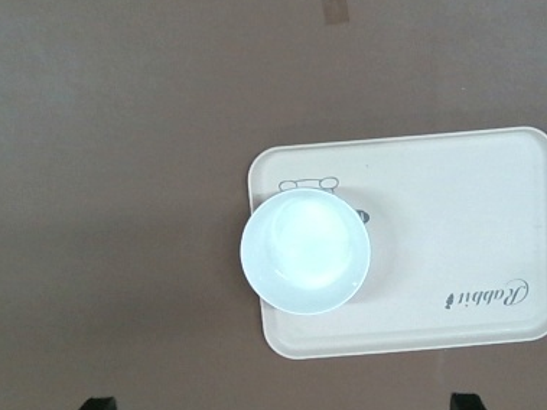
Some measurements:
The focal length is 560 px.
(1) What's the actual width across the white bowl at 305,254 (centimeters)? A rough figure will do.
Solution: About 12 cm.
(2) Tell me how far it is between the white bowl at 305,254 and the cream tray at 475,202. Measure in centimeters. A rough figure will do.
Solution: approx 18 cm
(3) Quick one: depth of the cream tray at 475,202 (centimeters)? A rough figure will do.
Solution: Close to 56 cm.
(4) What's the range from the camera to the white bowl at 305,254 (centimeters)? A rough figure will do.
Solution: I'd say 55 cm.
